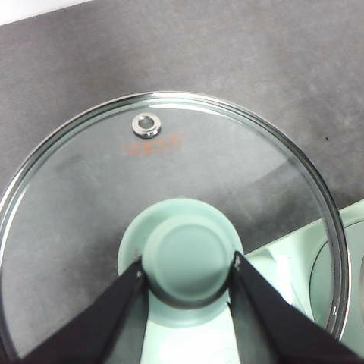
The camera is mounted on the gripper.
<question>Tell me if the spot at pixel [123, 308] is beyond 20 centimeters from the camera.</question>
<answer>No.</answer>
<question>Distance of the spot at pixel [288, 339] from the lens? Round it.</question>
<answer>~7 centimeters.</answer>
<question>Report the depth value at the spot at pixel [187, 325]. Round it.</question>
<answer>~12 centimeters.</answer>
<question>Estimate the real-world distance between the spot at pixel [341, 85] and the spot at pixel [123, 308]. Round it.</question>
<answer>~47 centimeters.</answer>
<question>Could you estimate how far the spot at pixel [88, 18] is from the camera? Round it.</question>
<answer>~45 centimeters.</answer>
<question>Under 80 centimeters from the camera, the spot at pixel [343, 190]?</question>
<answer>Yes.</answer>
